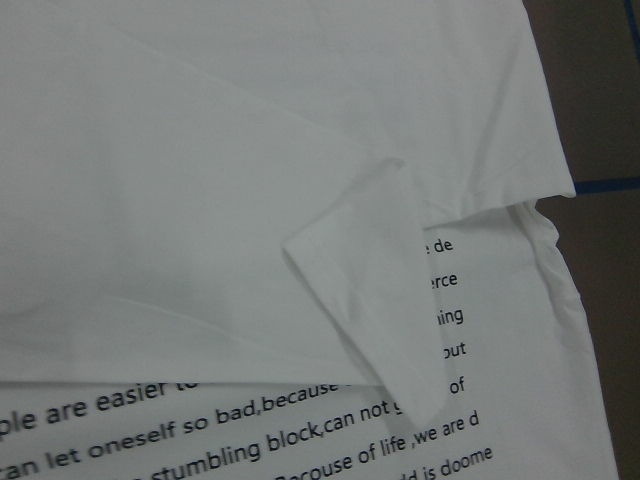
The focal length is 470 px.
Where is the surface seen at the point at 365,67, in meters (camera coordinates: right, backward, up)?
(0.030, -0.307, 0.116)

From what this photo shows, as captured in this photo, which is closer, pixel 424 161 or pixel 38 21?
pixel 38 21

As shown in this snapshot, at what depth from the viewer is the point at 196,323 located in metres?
0.24

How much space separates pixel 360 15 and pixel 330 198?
13.1 centimetres

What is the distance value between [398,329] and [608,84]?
296 millimetres

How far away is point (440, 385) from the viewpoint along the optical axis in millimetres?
288

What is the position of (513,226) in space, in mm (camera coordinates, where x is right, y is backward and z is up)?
(135, -326, 11)

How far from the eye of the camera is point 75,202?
0.760 feet

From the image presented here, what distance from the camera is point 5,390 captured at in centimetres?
20.7

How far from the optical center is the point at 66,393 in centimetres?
21.6

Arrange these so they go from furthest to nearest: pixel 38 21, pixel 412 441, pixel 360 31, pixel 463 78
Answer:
pixel 463 78 → pixel 360 31 → pixel 412 441 → pixel 38 21

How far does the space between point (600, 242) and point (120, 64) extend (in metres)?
0.36

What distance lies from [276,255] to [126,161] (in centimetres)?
9.4

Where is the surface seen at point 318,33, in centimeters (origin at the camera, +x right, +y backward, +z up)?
(-0.1, -29.9, 13.4)

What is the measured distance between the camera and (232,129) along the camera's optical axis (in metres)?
0.27

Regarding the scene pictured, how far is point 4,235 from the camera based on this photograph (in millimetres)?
219

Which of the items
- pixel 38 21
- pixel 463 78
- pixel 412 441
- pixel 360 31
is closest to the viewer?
pixel 38 21

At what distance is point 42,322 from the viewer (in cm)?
21.6

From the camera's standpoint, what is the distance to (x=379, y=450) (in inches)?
10.66

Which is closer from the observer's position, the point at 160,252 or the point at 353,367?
the point at 160,252

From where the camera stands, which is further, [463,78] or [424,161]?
[463,78]

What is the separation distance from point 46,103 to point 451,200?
0.24 m

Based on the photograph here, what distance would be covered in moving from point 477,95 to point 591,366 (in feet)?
0.69
